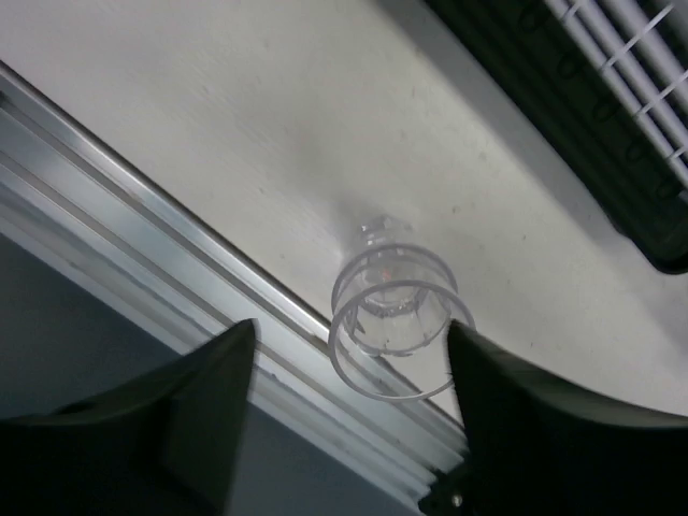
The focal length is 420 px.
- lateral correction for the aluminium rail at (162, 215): Left.
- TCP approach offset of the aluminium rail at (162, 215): 110 millimeters.
